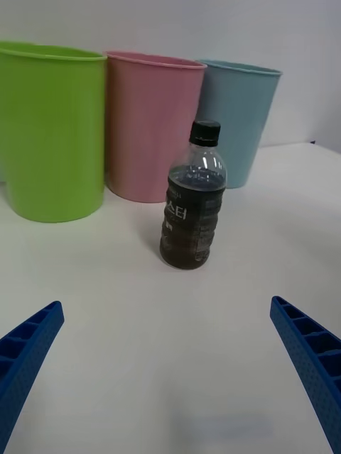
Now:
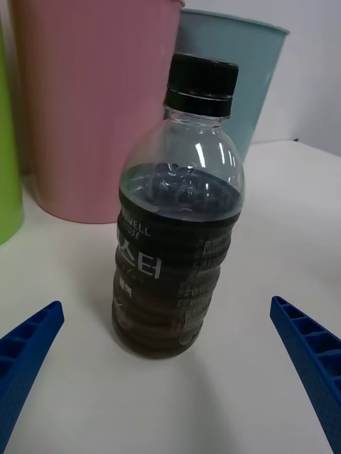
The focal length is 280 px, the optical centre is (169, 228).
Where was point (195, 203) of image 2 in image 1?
[201, 183]
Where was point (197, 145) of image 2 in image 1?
[203, 158]
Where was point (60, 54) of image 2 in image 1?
[135, 103]
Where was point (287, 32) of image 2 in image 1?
[280, 74]
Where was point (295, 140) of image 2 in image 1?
[312, 142]
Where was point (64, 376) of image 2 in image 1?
[137, 270]
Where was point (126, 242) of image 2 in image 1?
[170, 201]
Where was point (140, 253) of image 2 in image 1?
[177, 206]
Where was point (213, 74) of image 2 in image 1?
[209, 130]
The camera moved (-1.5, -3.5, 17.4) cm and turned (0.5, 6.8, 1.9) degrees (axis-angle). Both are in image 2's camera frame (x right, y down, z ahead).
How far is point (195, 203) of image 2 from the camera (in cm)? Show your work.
In image 1: (201, 183)
Lens distortion: small
Corrected for the turn = (201, 183) rotated by (-0.5, -6.8, -1.9) degrees = (166, 185)
Parallax in x = 166 - 195 = -29 px
Pixels from centre = 166 - 169 = -3 px
Depth = (focal length * move right - pixels from centre * move ahead) / parallax = (280 * (-1.5) - (-3) * 17.4) / (-29) = (-420 - (-52.2)) / (-29) = -367.8 / (-29) = 12.7 cm
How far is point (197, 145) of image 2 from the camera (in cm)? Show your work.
In image 1: (203, 158)
Lens distortion: small
Corrected for the turn = (203, 158) rotated by (-0.5, -6.8, -1.9) degrees = (167, 161)
Parallax in x = 167 - 197 = -30 px
Pixels from centre = 167 - 169 = -2 px
Depth = (focal length * move right - pixels from centre * move ahead) / parallax = (280 * (-1.5) - (-2) * 17.4) / (-30) = (-420 - (-34.8)) / (-30) = -385.2 / (-30) = 12.8 cm
